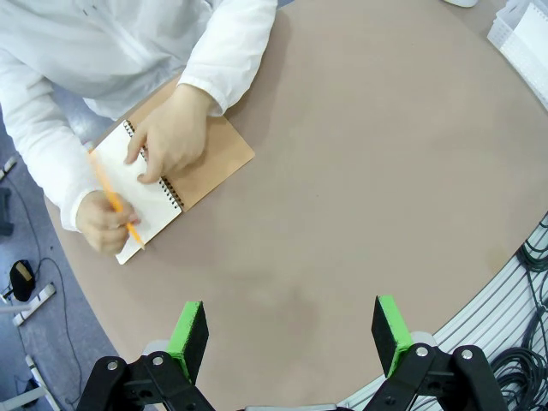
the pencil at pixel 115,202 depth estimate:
41.8 centimeters.
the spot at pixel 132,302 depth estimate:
45.4 centimeters.
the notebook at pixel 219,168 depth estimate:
46.3 centimeters.
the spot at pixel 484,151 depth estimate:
42.3 centimeters.
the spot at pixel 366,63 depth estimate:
46.2 centimeters.
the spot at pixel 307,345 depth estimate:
41.8 centimeters.
